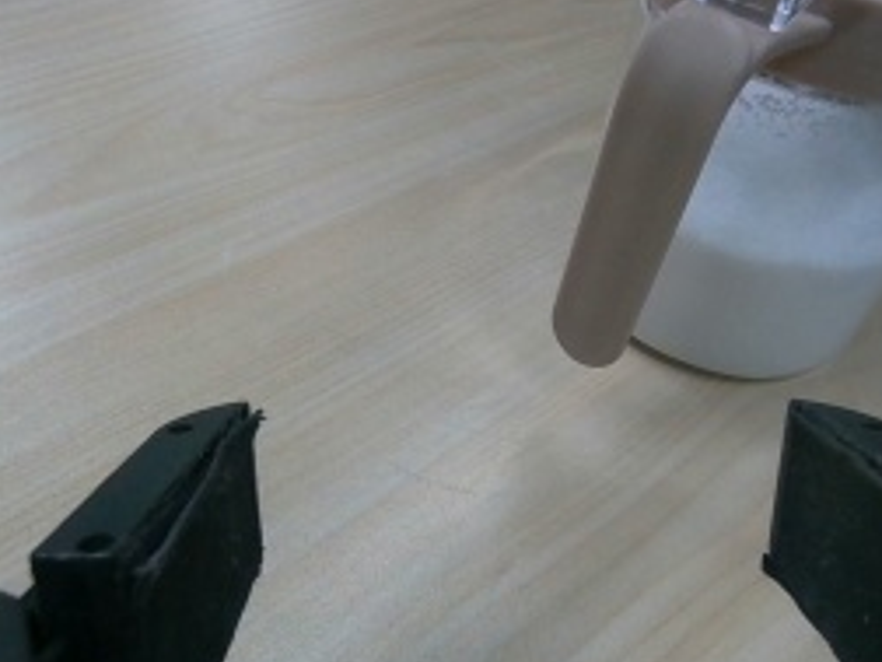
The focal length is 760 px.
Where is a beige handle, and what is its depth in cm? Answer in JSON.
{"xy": [701, 50], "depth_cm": 11.9}
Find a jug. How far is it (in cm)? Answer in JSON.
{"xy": [827, 85], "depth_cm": 13.2}
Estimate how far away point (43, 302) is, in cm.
19.1
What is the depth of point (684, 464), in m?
0.178
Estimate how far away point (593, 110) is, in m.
0.278
